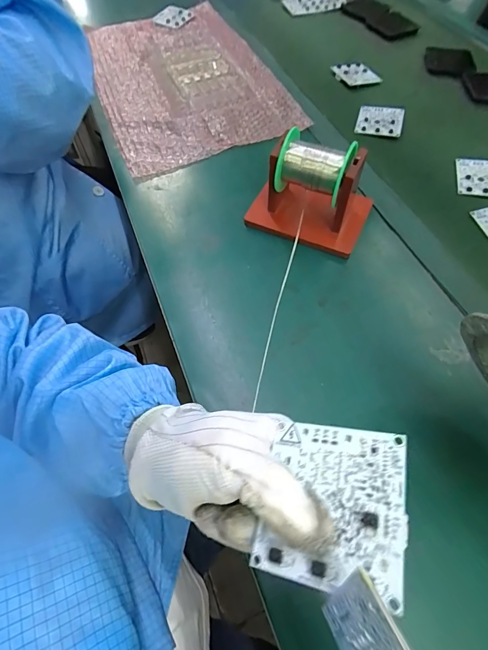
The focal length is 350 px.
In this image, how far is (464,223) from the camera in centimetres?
45.4

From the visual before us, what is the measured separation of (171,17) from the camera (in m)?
0.733

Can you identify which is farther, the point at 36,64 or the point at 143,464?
the point at 36,64

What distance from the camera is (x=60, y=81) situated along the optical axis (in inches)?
16.38

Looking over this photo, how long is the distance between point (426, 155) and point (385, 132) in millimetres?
73

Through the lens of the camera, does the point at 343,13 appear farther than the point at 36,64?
Yes

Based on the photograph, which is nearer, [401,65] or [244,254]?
[244,254]

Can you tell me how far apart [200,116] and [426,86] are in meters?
0.394

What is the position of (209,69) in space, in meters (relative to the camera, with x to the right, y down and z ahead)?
(-0.061, -0.446, 0.619)

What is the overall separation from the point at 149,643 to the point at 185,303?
29.2 cm

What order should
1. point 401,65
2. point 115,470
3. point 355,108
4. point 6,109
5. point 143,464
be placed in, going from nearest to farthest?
1. point 143,464
2. point 115,470
3. point 6,109
4. point 355,108
5. point 401,65

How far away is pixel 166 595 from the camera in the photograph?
324mm

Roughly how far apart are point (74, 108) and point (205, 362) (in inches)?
14.21

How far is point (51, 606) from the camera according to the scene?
0.593ft

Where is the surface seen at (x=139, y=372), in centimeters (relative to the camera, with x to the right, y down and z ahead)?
(-7.6, 3.4, 25.6)

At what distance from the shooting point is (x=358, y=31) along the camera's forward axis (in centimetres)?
71.8

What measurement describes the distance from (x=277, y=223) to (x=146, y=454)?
1.070 feet

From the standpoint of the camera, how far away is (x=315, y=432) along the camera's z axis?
7.42 inches

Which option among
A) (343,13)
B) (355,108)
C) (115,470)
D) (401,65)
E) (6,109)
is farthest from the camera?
(343,13)

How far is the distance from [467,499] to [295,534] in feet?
0.749

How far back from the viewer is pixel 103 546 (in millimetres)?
223

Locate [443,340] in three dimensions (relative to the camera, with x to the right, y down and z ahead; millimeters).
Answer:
(205, 16, 365)

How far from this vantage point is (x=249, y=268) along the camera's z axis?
0.422m
